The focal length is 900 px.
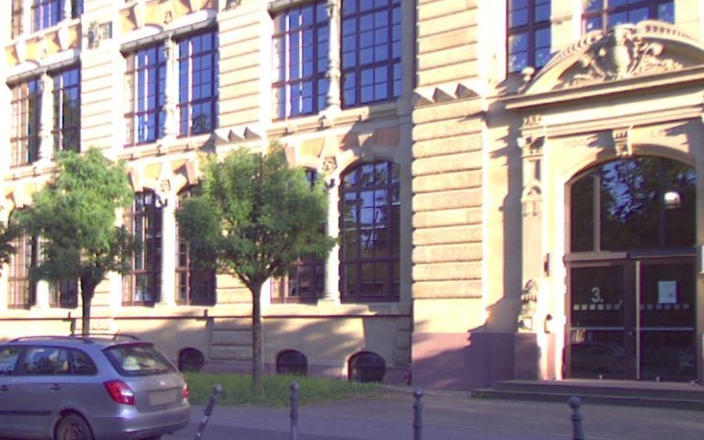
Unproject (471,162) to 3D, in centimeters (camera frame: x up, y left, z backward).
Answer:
(122, -255, -2165)

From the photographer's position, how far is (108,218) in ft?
66.2

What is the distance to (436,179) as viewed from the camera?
21993 millimetres

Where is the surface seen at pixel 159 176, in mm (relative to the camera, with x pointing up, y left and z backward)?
(1325, 5757, -26897)

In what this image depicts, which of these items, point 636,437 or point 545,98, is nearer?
point 636,437

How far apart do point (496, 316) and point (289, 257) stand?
560 centimetres

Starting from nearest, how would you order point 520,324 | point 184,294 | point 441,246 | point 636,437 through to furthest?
point 636,437, point 520,324, point 441,246, point 184,294

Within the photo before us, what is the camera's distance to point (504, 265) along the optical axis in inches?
835

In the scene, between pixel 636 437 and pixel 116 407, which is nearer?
pixel 116 407

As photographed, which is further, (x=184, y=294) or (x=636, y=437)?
(x=184, y=294)

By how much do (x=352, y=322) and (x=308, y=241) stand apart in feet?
17.4

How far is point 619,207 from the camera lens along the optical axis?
30.8m

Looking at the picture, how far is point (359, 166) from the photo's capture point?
79.4ft

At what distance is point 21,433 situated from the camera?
10854mm

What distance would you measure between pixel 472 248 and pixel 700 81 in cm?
532

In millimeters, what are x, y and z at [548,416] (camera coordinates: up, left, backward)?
(-3207, -3187, -15947)

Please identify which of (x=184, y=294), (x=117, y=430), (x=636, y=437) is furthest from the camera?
(x=184, y=294)

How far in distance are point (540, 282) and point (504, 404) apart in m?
3.79

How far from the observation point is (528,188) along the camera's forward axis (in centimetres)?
2104

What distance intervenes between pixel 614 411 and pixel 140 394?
357 inches

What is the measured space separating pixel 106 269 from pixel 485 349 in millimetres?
8726

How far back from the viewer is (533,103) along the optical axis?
69.2ft

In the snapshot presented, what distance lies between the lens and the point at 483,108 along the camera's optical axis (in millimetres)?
21730
